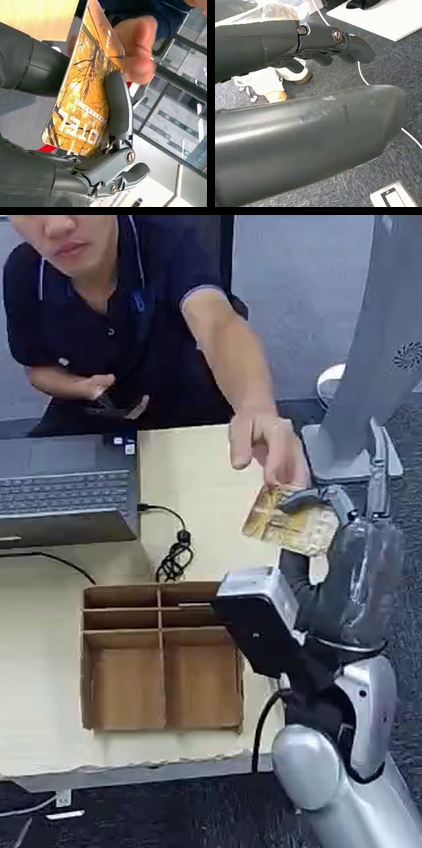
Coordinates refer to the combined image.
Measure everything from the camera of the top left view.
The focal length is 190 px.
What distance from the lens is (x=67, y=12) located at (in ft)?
2.018

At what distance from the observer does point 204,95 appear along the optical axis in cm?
308.7

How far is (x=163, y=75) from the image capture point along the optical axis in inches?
126.00

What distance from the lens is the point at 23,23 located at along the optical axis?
499mm

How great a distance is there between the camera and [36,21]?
53.2 centimetres

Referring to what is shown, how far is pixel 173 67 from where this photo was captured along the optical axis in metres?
3.222

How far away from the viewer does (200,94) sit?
309.5 cm

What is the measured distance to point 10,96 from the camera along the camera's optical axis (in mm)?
1681

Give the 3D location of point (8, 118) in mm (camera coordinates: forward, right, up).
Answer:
(1819, -898, -141)

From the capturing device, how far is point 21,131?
6.853ft

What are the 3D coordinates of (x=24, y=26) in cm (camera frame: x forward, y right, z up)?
(50.8, -20.8, 20.6)
